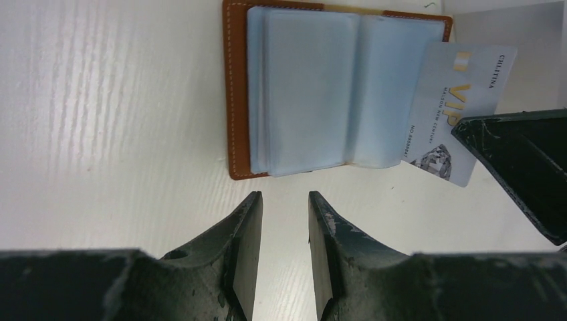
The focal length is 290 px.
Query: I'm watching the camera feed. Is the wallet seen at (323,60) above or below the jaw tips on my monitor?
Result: above
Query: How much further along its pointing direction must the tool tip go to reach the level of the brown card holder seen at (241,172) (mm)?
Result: about 32 mm
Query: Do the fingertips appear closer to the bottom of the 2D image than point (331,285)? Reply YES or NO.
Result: NO
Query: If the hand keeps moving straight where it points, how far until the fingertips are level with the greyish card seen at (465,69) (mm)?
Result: about 76 mm
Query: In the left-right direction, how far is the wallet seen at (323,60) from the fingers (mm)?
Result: right 25 mm
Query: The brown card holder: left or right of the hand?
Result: left
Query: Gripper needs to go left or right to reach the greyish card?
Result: right
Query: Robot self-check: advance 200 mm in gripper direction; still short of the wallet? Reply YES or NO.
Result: NO
